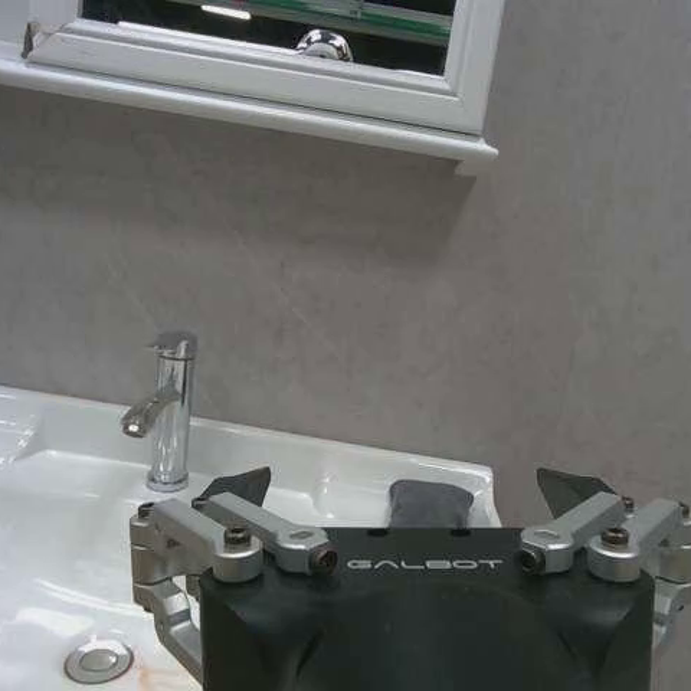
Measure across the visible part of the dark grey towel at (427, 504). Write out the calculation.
True size ≈ 8.9 cm
Edge pixels: (391, 503), (469, 506)
Size in the image = √((469 - 391)² + (506 - 503)²) = 78 px
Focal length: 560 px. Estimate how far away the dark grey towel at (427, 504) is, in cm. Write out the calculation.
Distance = focal length × true size / size in the image = 560 × 8.9 / 78 = 63.9 cm
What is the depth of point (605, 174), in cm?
67.0
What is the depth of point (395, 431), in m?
0.73
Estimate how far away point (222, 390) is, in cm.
72.3
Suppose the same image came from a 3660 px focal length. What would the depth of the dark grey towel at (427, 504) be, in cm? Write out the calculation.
Distance = focal length × true size / size in the image = 3660 × 8.9 / 78 = 417.6 cm
